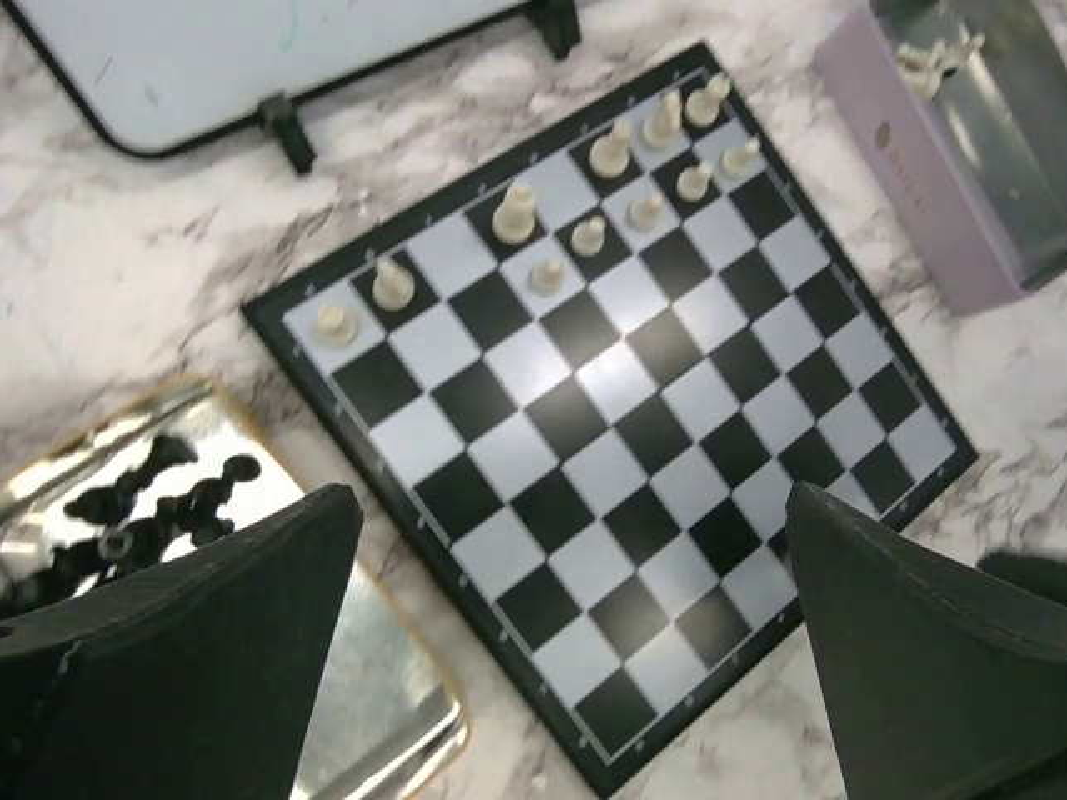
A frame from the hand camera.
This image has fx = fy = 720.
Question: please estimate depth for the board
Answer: 36.3 cm.

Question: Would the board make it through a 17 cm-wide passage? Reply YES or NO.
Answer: NO.

